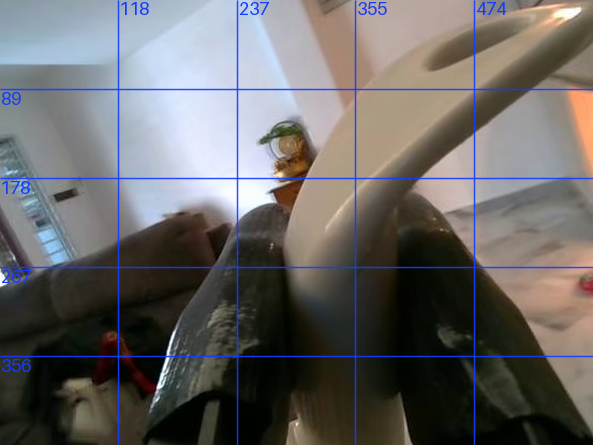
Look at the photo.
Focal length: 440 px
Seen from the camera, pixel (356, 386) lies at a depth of 73mm.
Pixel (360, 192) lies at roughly 59mm from the camera.
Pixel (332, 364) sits 71mm from the camera.
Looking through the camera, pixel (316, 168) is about 72mm away.
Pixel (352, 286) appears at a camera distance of 64mm.
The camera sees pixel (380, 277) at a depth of 64mm.
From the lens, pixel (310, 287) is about 66mm away.
